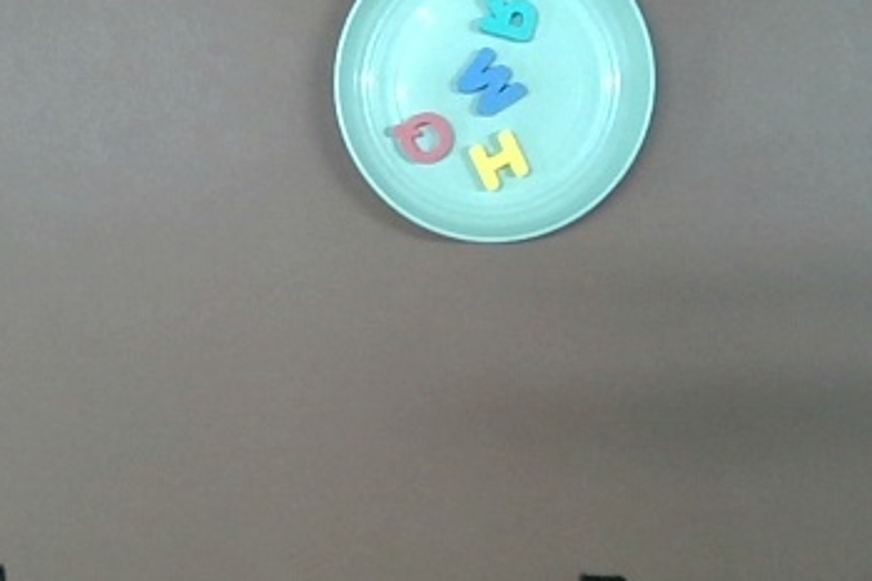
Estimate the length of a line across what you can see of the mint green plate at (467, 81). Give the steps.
Physical size: about 19.9 cm
Edges: (335, 81), (654, 81)
Size in the image = 654 - 335 = 319 px
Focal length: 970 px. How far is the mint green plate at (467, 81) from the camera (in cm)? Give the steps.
Distance = focal length * physical size / size in the image = 970 * 19.9 / 319 = 60.5 cm
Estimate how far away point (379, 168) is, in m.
0.618
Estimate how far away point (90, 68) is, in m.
0.636
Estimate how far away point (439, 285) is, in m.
0.641
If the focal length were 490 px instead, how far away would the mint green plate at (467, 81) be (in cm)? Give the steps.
Distance = focal length * physical size / size in the image = 490 * 19.9 / 319 = 30.6 cm
